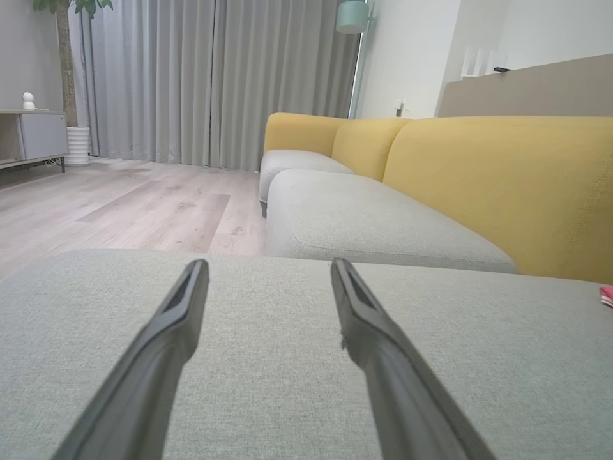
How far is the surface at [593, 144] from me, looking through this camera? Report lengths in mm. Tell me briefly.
The surface at [593, 144] sits 710mm from the camera.
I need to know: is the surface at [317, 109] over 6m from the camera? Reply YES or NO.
NO
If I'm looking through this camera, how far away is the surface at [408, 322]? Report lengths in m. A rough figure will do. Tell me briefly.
From the lens, the surface at [408, 322] is about 0.34m away.
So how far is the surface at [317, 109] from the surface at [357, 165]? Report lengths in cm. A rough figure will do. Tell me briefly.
Going straight from the surface at [317, 109] to the surface at [357, 165] covers 175cm.
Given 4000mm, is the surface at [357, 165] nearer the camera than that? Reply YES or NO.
YES
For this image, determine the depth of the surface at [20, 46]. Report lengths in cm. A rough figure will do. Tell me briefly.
The depth of the surface at [20, 46] is 217cm.
